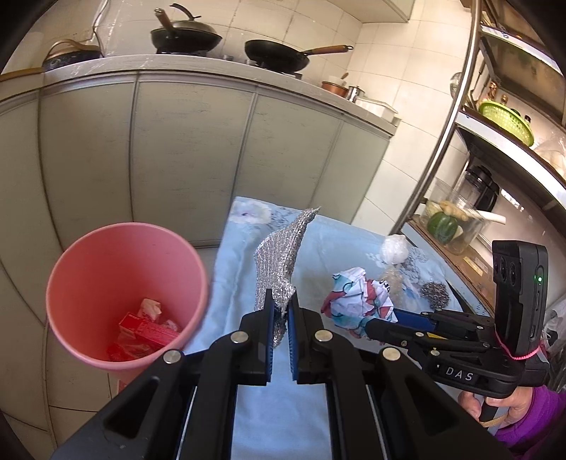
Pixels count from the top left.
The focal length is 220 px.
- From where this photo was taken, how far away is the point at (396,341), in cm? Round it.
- 14 cm
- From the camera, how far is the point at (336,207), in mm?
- 1153 mm
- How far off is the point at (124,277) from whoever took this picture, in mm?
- 303 mm
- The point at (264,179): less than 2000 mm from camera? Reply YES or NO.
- YES
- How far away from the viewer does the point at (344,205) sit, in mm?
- 1165 mm
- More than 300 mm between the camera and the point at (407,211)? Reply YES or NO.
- YES
